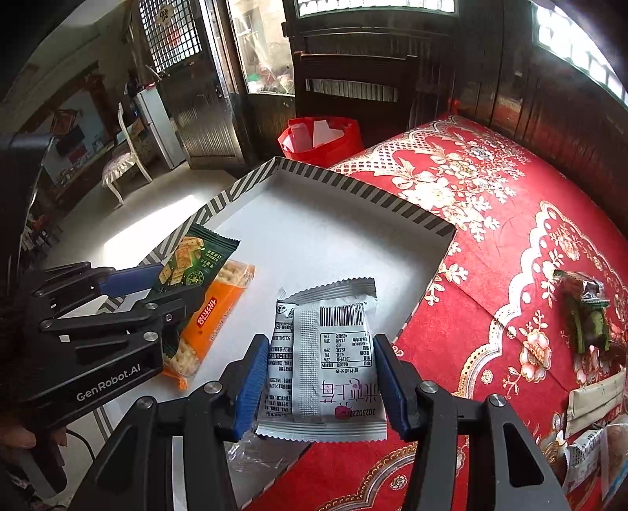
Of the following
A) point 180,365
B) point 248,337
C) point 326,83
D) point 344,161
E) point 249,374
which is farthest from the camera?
point 326,83

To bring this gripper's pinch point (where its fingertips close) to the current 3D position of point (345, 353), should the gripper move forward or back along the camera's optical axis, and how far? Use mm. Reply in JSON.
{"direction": "back", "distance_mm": 21}

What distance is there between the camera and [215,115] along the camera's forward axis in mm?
1404

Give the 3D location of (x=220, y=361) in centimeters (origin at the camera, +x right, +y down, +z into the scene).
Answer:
(-7.6, 6.5, 17.5)

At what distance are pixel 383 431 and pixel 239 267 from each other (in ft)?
0.537

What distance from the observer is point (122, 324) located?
0.275 ft

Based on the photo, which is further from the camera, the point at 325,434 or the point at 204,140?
the point at 204,140

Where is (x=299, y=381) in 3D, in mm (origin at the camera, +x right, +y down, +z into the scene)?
(-7, 47, 105)

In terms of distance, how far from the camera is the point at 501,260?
0.199 meters

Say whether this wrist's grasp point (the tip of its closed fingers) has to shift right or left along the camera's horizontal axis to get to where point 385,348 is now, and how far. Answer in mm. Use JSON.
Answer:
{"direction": "right", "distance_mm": 31}

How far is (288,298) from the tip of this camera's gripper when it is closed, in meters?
0.031

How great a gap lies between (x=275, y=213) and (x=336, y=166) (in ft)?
0.395

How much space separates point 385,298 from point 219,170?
2.151m

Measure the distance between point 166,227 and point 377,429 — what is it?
6.216 feet

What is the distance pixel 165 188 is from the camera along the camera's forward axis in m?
1.889

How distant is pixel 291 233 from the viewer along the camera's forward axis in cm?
24.1

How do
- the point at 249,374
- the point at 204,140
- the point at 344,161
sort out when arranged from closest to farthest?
1. the point at 249,374
2. the point at 344,161
3. the point at 204,140

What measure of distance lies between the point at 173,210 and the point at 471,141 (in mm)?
1959

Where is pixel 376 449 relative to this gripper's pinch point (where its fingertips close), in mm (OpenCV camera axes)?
(40, 78, 2)

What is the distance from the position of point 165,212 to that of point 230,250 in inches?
77.18

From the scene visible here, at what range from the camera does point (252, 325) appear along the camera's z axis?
0.190 metres

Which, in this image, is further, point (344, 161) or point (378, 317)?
point (344, 161)

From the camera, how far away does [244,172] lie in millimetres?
1766

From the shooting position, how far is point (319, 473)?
0.412 ft

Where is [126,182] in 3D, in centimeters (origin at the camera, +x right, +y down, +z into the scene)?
(-233.8, -119.6, 212.9)

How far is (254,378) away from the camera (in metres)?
0.091

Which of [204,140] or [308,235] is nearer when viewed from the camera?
[308,235]
